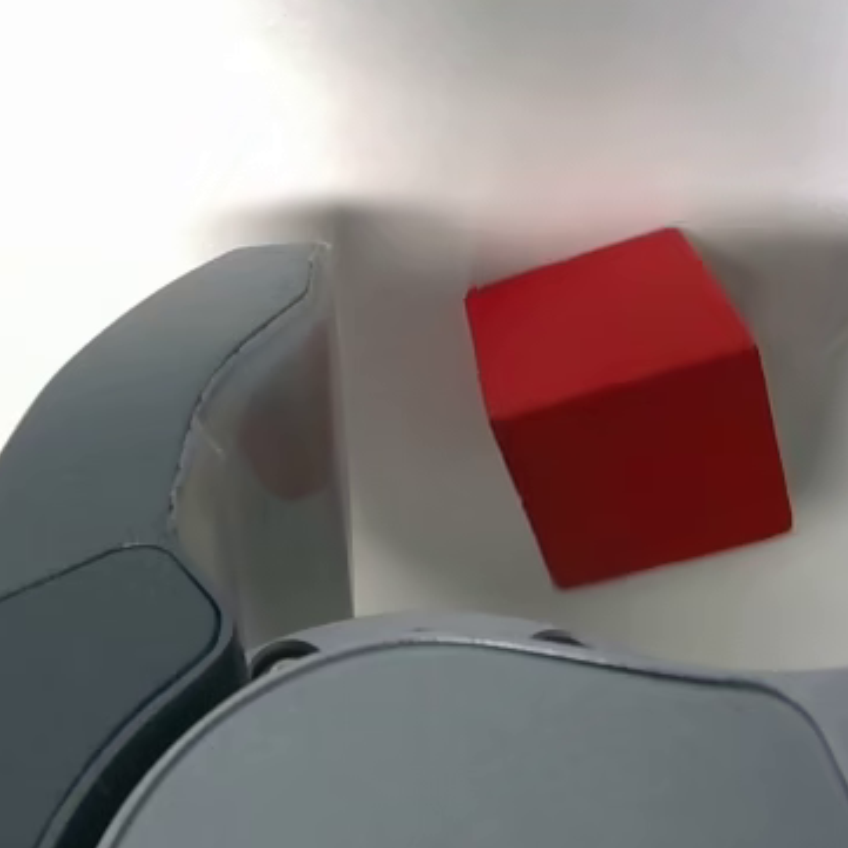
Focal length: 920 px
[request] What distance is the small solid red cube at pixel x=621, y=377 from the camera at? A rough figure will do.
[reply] Approx. 13cm.
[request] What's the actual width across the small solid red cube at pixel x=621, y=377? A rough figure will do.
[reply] Approx. 4cm.
